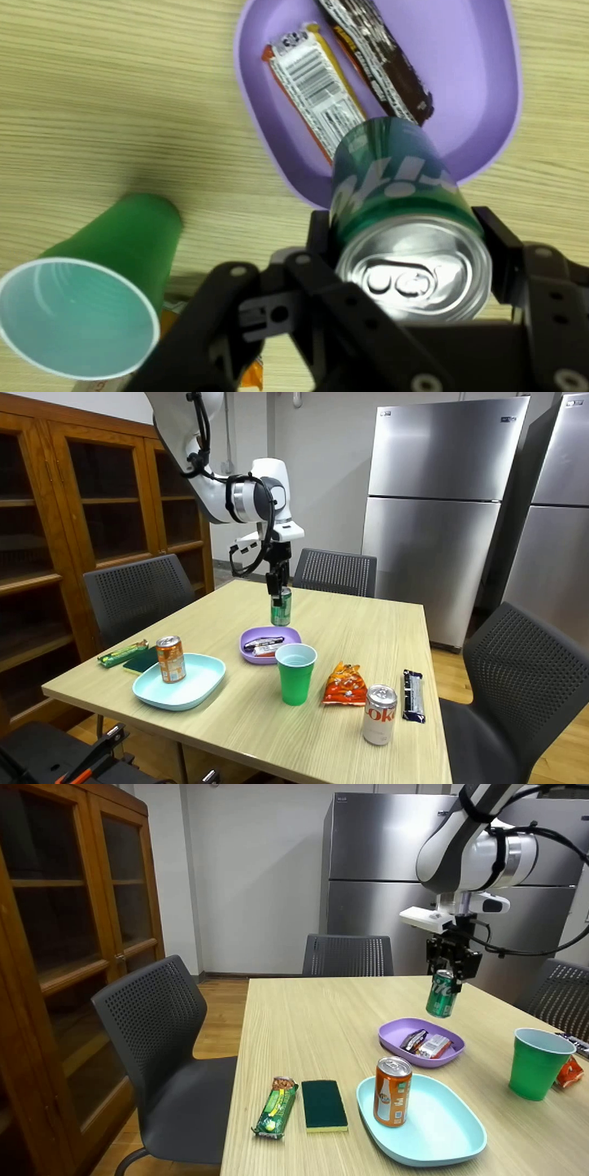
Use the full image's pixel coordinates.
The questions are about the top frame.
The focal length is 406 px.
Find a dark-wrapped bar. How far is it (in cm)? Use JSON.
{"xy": [378, 56], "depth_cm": 26.6}
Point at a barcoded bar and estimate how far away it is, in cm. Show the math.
Location: (318, 86)
Opposite edges: (293, 105), (343, 75)
Size in the image = sqrt((343 - 293)**2 + (105 - 75)**2) = 58 px
True size ~ 3.9 cm
Depth = focal length * true size / size in the image = 406 * 3.9 / 58 = 27.3 cm
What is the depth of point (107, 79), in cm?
29.5
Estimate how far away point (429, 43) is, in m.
0.29
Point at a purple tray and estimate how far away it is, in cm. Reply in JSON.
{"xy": [469, 65], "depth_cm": 30.3}
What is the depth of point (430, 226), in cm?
12.9
